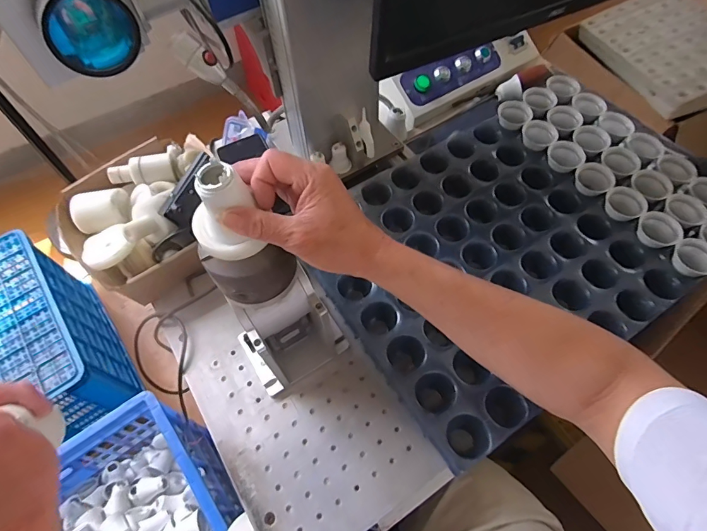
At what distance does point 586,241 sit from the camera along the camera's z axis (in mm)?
555

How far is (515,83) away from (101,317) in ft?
4.720

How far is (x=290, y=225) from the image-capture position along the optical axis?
1.015ft

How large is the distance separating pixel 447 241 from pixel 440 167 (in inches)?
5.17

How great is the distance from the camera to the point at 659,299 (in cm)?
50.8

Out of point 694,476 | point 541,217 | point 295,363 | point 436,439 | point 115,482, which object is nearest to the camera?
point 694,476

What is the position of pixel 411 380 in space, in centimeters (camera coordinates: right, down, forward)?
(6.6, 12.8, 46.2)

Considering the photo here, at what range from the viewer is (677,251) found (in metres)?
0.533

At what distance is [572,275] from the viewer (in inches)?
20.76

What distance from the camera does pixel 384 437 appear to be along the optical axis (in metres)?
0.497

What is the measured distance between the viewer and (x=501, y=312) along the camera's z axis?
13.32 inches

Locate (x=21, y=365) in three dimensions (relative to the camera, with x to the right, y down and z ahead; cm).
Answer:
(-84.9, 25.6, 107.0)

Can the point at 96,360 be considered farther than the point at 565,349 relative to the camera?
Yes

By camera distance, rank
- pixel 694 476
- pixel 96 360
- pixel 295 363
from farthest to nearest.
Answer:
pixel 96 360 > pixel 295 363 > pixel 694 476

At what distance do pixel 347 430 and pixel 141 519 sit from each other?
68.3cm

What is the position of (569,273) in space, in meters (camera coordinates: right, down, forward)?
(0.278, 0.010, 0.529)

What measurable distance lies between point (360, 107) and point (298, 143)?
0.112 metres

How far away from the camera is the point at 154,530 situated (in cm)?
87.5

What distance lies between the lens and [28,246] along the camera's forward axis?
1260mm

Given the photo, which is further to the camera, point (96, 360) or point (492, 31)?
point (96, 360)

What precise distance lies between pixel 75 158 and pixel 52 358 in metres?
0.823

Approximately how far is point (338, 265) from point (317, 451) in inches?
10.87
